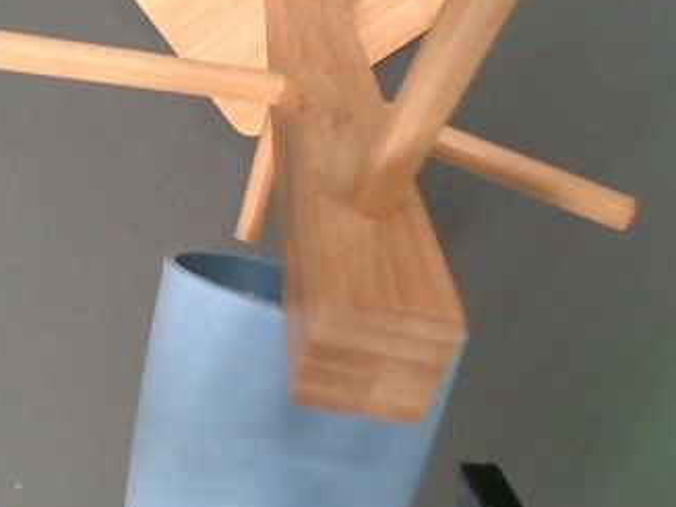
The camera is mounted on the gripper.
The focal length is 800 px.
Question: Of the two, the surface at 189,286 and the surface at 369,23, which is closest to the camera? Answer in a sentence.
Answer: I'd say the surface at 189,286.

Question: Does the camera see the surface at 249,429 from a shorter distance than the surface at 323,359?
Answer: nope

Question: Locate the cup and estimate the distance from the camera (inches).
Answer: 255,505, 6.8 inches

